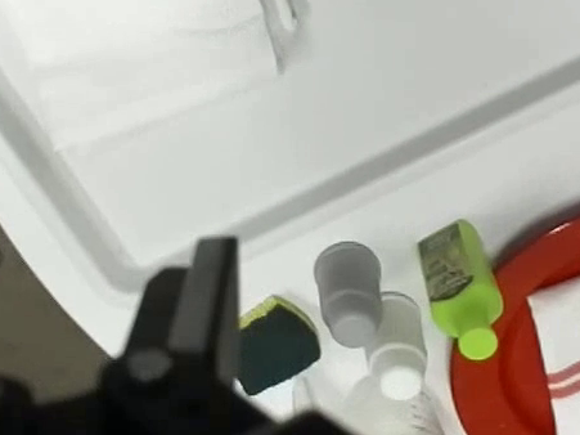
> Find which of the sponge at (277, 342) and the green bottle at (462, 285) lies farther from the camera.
The sponge is further away.
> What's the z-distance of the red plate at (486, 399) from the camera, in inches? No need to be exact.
Approximately 27 in.
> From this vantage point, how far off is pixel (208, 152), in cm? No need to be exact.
I'd estimate 61 cm.
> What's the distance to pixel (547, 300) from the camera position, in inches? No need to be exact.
I'd estimate 25 in.
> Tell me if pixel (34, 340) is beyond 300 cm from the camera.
No.
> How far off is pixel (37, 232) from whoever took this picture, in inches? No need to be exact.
The camera is 25 in from pixel (37, 232).
